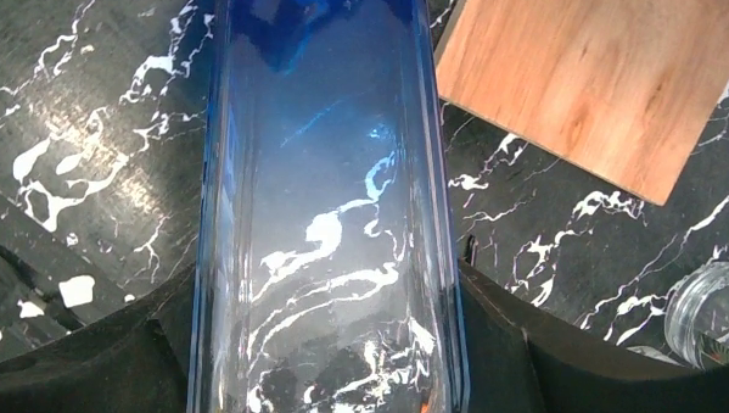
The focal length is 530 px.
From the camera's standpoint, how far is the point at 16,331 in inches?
11.40

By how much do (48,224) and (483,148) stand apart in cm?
26.7

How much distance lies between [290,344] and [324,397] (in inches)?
0.51

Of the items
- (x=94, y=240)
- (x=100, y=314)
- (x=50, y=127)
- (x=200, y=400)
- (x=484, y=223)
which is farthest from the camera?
(x=484, y=223)

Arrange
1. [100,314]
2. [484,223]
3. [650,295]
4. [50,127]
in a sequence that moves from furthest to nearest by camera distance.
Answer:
1. [650,295]
2. [484,223]
3. [100,314]
4. [50,127]

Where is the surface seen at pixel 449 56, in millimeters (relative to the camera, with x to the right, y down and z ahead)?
(50, -88, 313)

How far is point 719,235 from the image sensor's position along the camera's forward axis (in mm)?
459

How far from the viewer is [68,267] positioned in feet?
0.96

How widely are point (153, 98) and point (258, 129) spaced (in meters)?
0.18

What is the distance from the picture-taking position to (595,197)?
400mm

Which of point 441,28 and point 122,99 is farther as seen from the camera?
point 441,28

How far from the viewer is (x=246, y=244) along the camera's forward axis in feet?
0.39

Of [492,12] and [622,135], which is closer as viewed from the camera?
[492,12]

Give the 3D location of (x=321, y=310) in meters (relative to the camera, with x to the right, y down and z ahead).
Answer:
(-0.009, 0.022, 0.114)

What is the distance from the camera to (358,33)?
0.14 m

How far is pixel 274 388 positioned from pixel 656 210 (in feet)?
1.33

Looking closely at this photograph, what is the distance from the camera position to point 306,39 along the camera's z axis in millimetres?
136

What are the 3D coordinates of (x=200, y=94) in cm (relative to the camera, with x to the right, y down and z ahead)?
(-9.0, -6.1, 28.4)

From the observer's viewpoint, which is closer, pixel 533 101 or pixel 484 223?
pixel 533 101

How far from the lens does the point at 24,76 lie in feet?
0.83

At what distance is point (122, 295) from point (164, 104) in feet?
0.39

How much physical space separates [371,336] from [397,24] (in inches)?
3.18

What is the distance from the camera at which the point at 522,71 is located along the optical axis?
33.3cm
